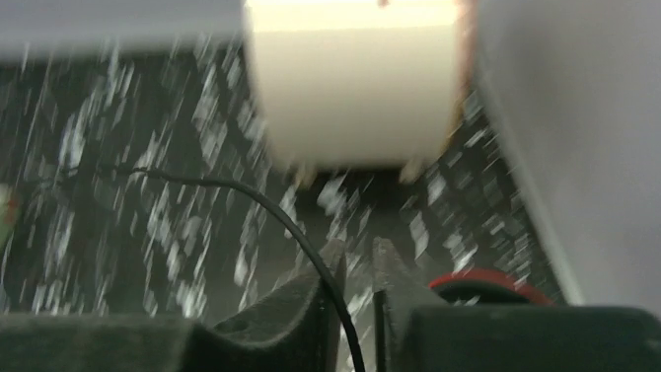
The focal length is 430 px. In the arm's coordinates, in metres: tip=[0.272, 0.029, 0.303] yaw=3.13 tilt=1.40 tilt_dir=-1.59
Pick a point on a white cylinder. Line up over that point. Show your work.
White cylinder: pixel (355, 63)
Where the gripper would land: (353, 370)
Gap right in the picture ≈ -0.002 m
Gap up in the picture ≈ 0.191 m
Picture right, in the arm's axes = (cos(yaw), sin(yaw)) = (cos(3.13), sin(3.13)) = (-1.000, 0.012)
Picture up, in the arm's axes = (-sin(yaw), cos(yaw)) = (-0.012, -1.000)
Move = gap right × picture right + gap up × picture up = -0.002 × (-1.000, 0.012) + 0.191 × (-0.012, -1.000) = (0.000, -0.191) m
Goal = tip + move = (0.272, 0.029) + (0.000, -0.191) = (0.272, -0.162) m
Distance to move = √(0.000² + (-0.191)²) = 0.191 m
Lined up already (within 0.02 m)? 0.191 ≥ 0.02, so no
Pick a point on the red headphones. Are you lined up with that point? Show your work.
Red headphones: pixel (484, 287)
Where the gripper would land: (353, 370)
Gap right in the picture ≈ 0.131 m
Gap up in the picture ≈ 0.075 m
Picture right, in the arm's axes = (cos(yaw), sin(yaw)) = (cos(3.13), sin(3.13)) = (-1.000, 0.012)
Picture up, in the arm's axes = (-sin(yaw), cos(yaw)) = (-0.012, -1.000)
Move = gap right × picture right + gap up × picture up = 0.131 × (-1.000, 0.012) + 0.075 × (-0.012, -1.000) = (-0.132, -0.073) m
Goal = tip + move = (0.272, 0.029) + (-0.132, -0.073) = (0.140, -0.044) m
Distance to move = √((-0.132)² + (-0.073)²) = 0.151 m
Lined up (within 0.02 m)? 0.151 ≥ 0.02, so no
